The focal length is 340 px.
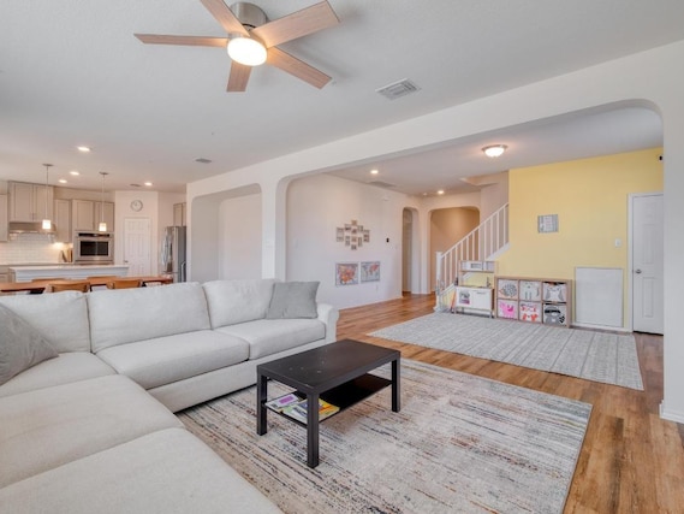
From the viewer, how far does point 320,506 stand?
1.59m

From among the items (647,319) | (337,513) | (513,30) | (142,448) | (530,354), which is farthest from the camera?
(647,319)

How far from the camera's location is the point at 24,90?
10.3 feet

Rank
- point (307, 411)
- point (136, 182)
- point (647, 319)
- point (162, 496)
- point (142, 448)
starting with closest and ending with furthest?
point (162, 496)
point (142, 448)
point (307, 411)
point (647, 319)
point (136, 182)

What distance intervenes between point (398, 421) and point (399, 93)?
9.01ft

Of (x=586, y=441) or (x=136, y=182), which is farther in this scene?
(x=136, y=182)

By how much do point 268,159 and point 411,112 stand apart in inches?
106

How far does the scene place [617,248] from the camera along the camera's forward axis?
5038 millimetres

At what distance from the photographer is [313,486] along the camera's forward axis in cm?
172

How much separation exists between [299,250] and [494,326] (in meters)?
3.42

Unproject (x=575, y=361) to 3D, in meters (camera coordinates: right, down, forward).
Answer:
(2.48, 1.11, 3.62)

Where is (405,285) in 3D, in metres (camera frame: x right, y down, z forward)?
(1.81, 0.81, 9.67)

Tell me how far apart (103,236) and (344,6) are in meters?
8.11

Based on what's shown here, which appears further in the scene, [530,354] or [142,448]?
[530,354]

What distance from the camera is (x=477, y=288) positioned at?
6.17 meters

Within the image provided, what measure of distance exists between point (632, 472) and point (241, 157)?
5446 millimetres

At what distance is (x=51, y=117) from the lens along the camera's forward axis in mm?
3771

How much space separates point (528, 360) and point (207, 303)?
3.36 m

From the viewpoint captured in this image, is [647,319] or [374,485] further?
[647,319]

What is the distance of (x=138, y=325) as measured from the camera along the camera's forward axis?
2686 millimetres

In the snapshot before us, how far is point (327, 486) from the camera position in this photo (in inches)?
67.5

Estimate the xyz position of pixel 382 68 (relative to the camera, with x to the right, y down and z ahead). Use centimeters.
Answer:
(33, -151, 273)

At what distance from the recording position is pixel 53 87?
3083mm
